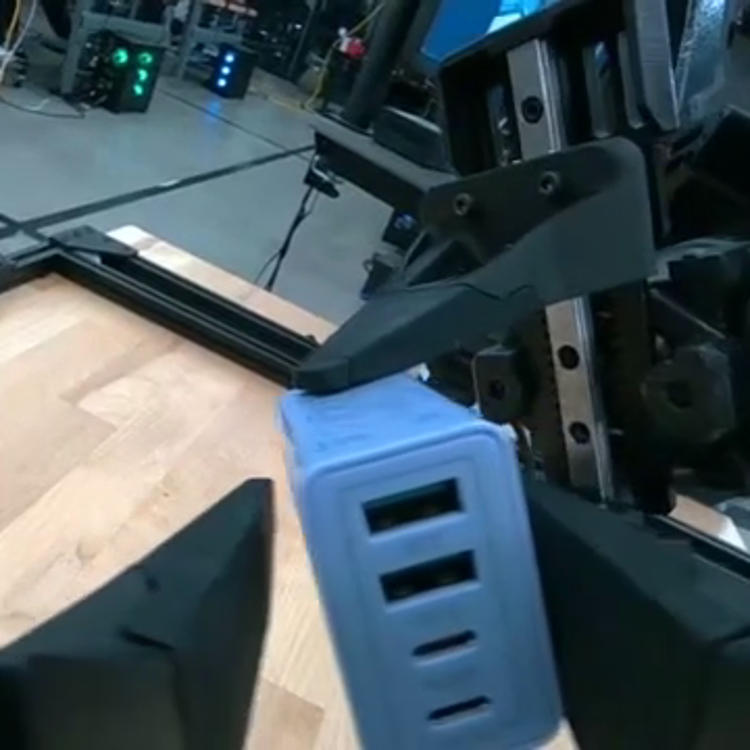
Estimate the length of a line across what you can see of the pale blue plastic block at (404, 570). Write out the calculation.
Physical size ≈ 2.7 cm
Opposite edges: (318, 586), (533, 548)
Apparent size = √((533 - 318)² + (586 - 548)²) = 218 px
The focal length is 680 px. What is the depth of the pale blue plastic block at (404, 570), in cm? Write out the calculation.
Distance from the camera = focal length · physical size / apparent size = 680 · 2.7 / 218 = 8.4 cm
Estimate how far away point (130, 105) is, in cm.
448.6
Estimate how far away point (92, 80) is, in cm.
418.4
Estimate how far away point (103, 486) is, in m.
0.400
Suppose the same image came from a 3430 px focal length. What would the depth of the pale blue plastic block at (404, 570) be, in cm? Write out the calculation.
Distance from the camera = focal length · physical size / apparent size = 3430 · 2.7 / 218 = 42.5 cm
